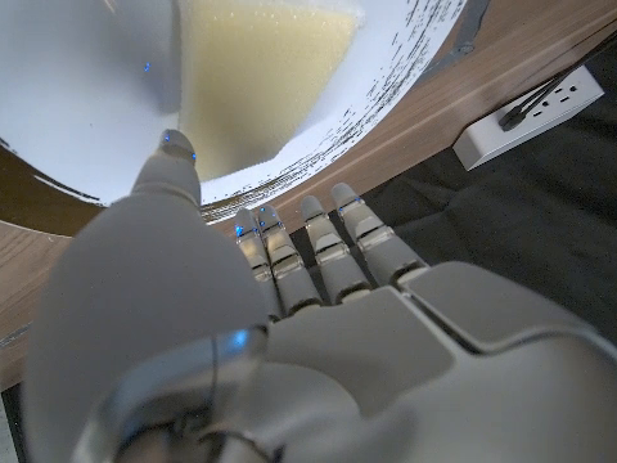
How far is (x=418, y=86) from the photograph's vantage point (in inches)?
10.42

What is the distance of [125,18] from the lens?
0.311 ft

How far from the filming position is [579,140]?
0.47 m

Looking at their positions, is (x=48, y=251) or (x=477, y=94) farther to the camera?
(x=477, y=94)

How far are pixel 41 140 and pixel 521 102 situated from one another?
1.682ft

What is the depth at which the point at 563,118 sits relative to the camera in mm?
455

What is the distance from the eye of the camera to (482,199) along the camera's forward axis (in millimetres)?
486

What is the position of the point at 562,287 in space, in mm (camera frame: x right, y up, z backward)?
(350, -73, -455)

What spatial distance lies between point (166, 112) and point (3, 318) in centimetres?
31.1

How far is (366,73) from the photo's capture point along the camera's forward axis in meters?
0.20

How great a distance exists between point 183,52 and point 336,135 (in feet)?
0.50

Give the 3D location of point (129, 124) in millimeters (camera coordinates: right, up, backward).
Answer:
(-90, 49, -133)

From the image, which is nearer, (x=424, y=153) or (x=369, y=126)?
(x=369, y=126)

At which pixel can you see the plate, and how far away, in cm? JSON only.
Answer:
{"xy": [30, 91], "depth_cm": 9.5}

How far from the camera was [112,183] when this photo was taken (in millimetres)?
160

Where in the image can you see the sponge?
(262,79)

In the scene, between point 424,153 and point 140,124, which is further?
point 424,153

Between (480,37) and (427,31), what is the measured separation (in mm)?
88

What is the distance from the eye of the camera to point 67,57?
9.3cm
